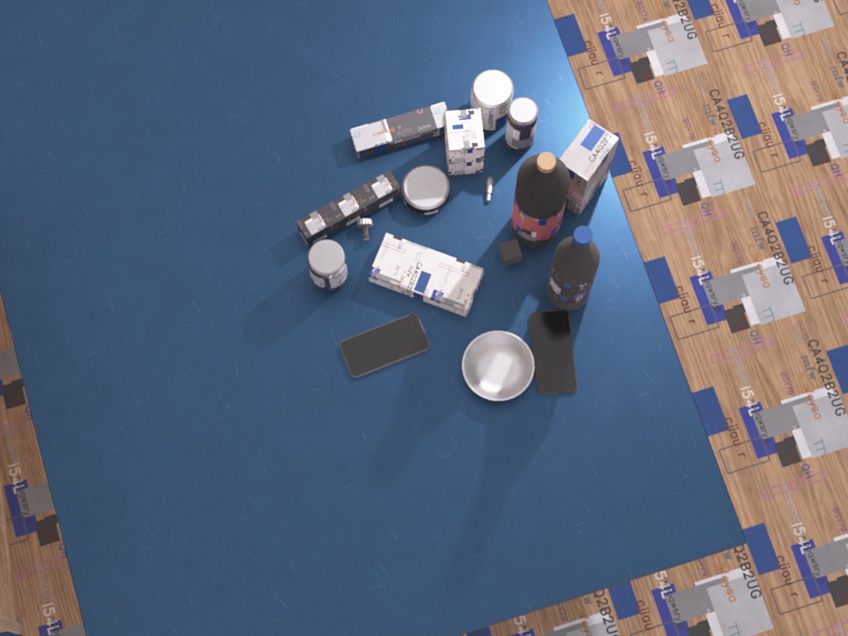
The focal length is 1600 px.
Operator: For this image, determine the depth of the box seen at (349, 208). (Unit: m)
Robot: 2.84
Operator: For this image, determine the depth of the phone seen at (552, 352). (Unit: m)
Robot: 2.80
Operator: For this image, determine the depth of the can seen at (425, 189). (Unit: m)
Robot: 2.86
Operator: For this image, determine the depth of the spot at pixel (454, 50). (Unit: m)
Robot: 2.97
